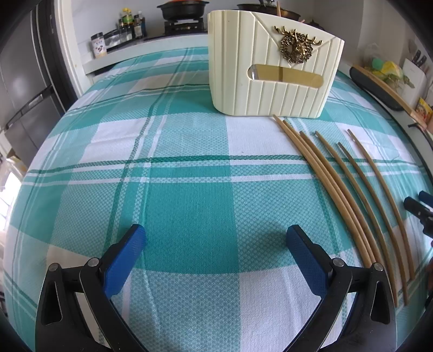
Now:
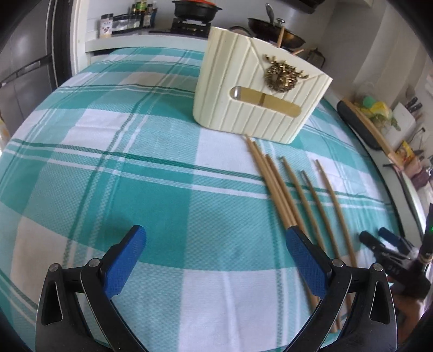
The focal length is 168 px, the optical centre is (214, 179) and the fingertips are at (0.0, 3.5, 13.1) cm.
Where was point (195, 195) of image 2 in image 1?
[237, 187]
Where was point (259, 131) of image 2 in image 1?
[286, 109]
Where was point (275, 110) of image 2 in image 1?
[298, 84]
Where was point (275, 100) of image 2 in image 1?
[296, 73]
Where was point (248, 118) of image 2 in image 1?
[273, 96]
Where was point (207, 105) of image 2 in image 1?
[228, 91]
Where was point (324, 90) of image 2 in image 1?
[340, 54]
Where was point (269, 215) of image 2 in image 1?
[318, 195]
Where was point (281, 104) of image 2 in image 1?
[303, 75]
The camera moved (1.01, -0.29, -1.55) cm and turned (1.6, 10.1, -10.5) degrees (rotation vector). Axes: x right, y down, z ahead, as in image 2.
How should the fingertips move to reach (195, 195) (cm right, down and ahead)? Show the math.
Same point in image 1: (237, 187)
Lens distortion: small
Corrected for the turn = (237, 187) rotated by (-1.6, -10.1, 10.5) degrees = (205, 193)
Parallax in x = 205 − 195 = 10 px
Pixels from centre = 205 − 214 = -9 px
Depth = (focal length × move right − pixels from centre × move ahead) / parallax = (168 × 1.01 − (-9) × (-1.55)) / 10 = (169.68 − 13.95) / 10 = 155.73 / 10 = 15.6 cm
Right of the camera = (x − centre x) × depth / focal length = (195 − 214) × 15.6 / 168 = -1.8 cm
Down from the camera = (y − centre y) × depth / focal length = (195 − 179) × 15.6 / 168 = 1.5 cm
Offset = (right, down, depth) − fingertips = (-1.8, 1.5, 15.6) − (0.0, 3.5, 13.1) = (-1.8, -2.0, 2.5) cm
Would the fingertips close on that exact spot? no
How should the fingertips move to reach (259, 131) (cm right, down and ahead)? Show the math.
Same point in image 1: (286, 109)
Lens distortion: too large to triangulate
Depth ≈ 21.2 cm
Right of the camera ≈ 5.9 cm
Down from the camera ≈ -6.4 cm
Offset = (right, down, depth) − fingertips = (5.9, -6.4, 21.2) − (0.0, 3.5, 13.1) = (5.9, -9.9, 8.1) cm
Would the fingertips close on that exact spot? no
